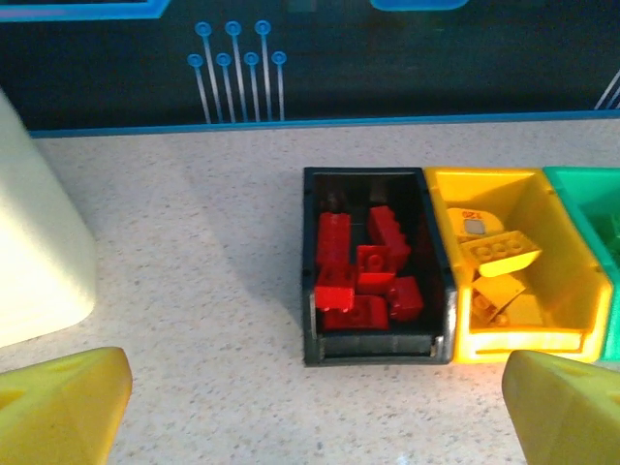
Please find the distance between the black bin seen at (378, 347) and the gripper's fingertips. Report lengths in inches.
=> 8.8 inches
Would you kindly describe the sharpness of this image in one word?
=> Soft
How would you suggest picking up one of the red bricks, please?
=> Grip its opposite sides gently.
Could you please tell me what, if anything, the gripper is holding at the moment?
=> The gripper does not appear to be holding anything.
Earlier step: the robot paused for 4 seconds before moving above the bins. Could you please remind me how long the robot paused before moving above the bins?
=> 4 seconds
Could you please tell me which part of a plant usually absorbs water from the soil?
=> A plant's roots usually absorb water from the soil.
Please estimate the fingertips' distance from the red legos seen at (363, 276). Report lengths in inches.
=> 9.9 inches
